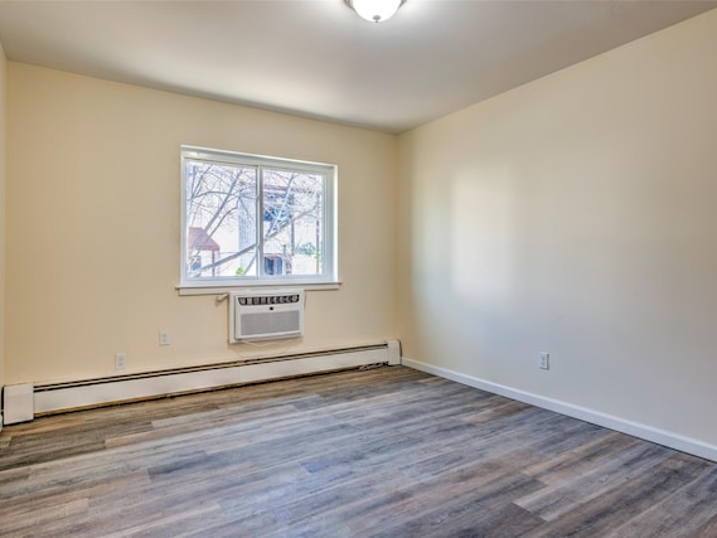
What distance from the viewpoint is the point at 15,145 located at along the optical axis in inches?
113

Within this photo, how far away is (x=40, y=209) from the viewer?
9.65 feet

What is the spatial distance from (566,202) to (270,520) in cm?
263

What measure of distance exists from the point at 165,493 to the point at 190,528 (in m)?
0.34

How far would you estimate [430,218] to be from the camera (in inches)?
166

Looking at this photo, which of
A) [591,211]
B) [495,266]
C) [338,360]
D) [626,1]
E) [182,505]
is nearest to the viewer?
[182,505]

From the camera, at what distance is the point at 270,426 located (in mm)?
2790

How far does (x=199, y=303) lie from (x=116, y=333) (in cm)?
63

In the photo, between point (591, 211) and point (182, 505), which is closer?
point (182, 505)

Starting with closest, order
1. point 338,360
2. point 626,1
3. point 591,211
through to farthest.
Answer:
point 626,1 → point 591,211 → point 338,360

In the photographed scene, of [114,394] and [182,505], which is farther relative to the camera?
[114,394]

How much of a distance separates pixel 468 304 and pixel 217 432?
224cm

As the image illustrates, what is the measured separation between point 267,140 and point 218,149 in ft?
1.48

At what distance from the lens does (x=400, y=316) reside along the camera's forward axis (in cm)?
462

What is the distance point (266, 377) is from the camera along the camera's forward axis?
3817 mm

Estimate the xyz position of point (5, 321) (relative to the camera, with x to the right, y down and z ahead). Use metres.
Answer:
(-2.31, 0.35, 2.83)

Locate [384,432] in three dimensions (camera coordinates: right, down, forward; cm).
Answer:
(16, 100, 271)

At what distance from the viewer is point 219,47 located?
2.66m

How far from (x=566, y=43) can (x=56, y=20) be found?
115 inches

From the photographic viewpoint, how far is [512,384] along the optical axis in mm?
3423

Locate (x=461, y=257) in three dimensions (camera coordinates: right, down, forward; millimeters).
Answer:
(897, -99, 3867)

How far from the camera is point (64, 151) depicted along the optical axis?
9.91 ft
